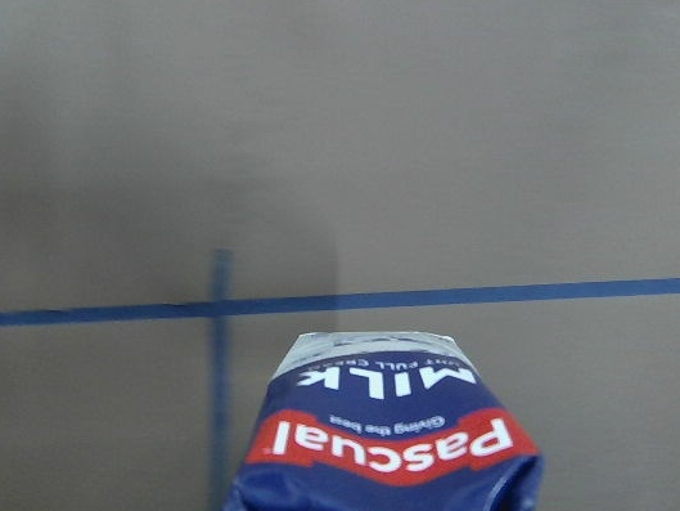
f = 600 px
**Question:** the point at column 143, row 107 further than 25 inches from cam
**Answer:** no

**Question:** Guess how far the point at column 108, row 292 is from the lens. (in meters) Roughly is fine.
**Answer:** 0.38 meters

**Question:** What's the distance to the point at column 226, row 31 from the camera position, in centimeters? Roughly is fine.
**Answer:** 38 centimeters

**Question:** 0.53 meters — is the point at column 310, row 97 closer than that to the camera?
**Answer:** yes

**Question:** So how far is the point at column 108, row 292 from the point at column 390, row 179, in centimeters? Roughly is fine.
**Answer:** 19 centimeters

